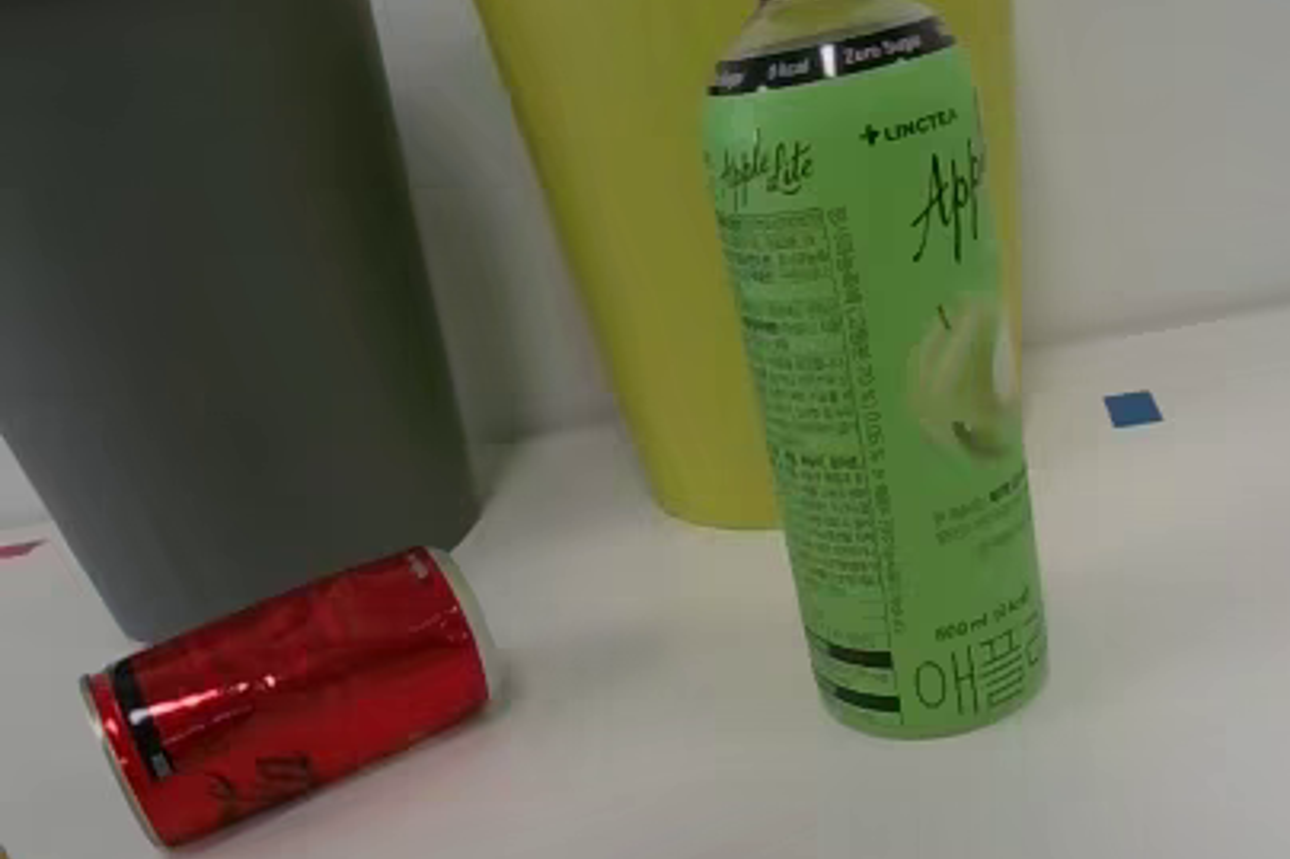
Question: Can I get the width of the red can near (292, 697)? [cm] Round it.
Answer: Around 6cm.

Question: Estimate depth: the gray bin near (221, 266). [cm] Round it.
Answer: Around 42cm.

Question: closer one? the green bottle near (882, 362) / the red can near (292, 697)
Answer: The green bottle.

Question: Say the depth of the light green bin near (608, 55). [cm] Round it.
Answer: Around 39cm.

